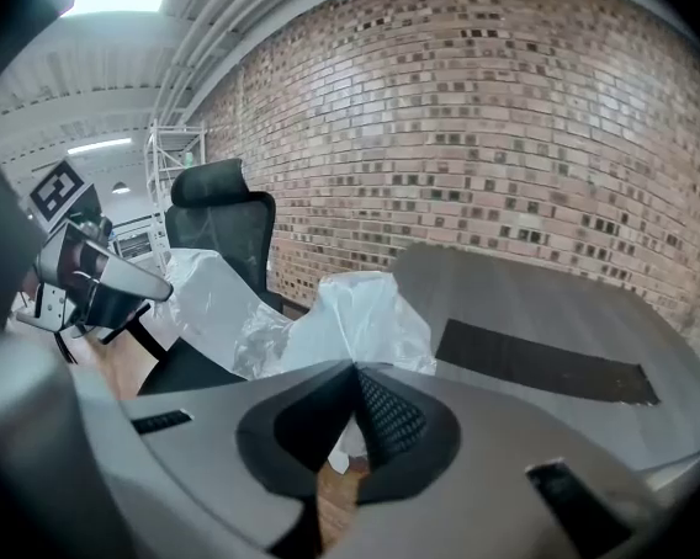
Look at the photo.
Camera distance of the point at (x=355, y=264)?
107.9 centimeters from the camera.
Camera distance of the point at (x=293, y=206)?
116.5 centimeters from the camera.
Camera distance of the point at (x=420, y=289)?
44.4 centimeters from the camera.
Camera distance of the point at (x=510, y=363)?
22.4 centimeters from the camera.
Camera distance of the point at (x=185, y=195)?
53.7 centimeters from the camera.
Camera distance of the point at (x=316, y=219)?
110.7 centimeters from the camera.
